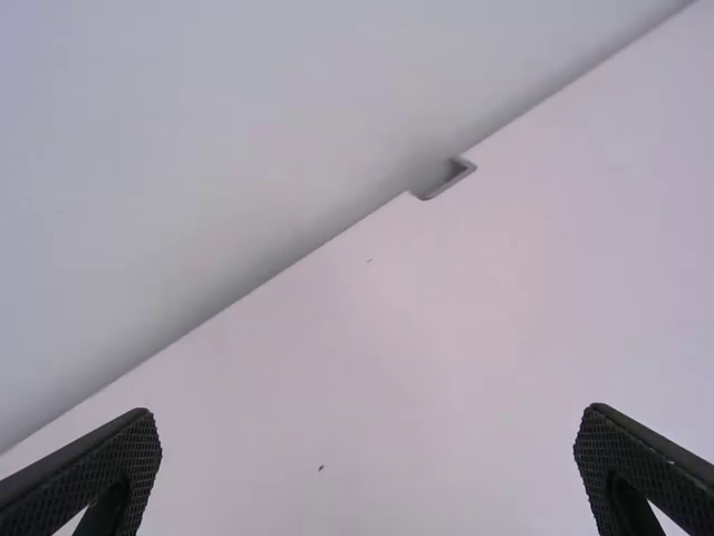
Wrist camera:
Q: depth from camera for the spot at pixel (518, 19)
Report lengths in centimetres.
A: 42.4 centimetres
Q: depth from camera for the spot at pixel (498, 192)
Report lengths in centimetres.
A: 39.7 centimetres
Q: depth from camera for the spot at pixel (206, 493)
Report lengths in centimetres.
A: 28.7 centimetres
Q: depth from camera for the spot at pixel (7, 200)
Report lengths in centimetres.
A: 29.1 centimetres
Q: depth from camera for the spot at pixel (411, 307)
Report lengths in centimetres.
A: 34.0 centimetres
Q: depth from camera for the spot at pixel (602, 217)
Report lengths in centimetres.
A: 34.3 centimetres
